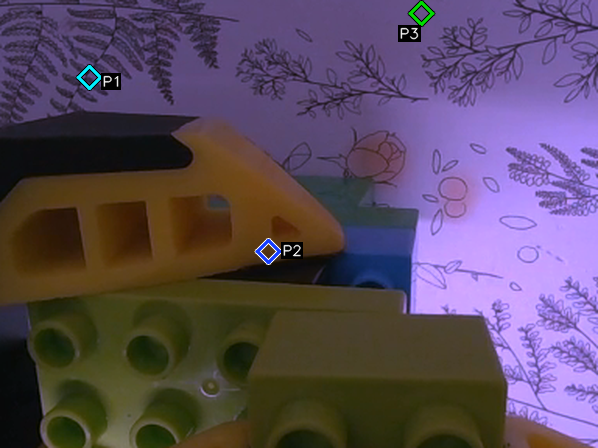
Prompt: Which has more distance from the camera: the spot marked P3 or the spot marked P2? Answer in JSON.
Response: {"value": "spot marked P3"}

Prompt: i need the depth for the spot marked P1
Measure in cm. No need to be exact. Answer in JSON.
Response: {"value_cm": 21}

